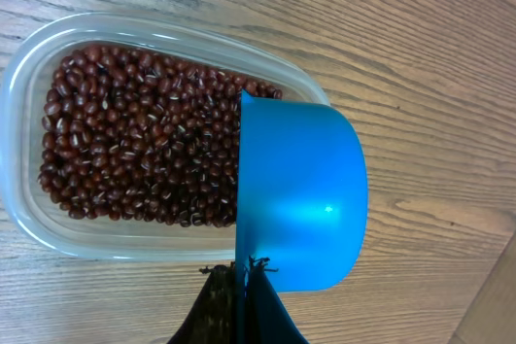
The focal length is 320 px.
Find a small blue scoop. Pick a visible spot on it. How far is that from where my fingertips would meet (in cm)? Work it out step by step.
Where the fingertips would meet: at (245, 283), depth ≈ 9.5 cm
Small blue scoop: at (301, 218), depth ≈ 10.1 cm
Forward = object depth - fingertip depth = 10.1 - 9.5 = 0.6 cm
Right of the fingertips ≈ 1.8 cm
Down from the fingertips ≈ -1.9 cm
Straight-line distance = √(forward² + right² + down²) = √(0.6² + 1.8² + (-1.9)²) = 2.7 cm
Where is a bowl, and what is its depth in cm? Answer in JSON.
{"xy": [100, 238], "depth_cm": 16.1}
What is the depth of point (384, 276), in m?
0.377
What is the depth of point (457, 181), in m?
0.354
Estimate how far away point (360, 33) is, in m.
0.242
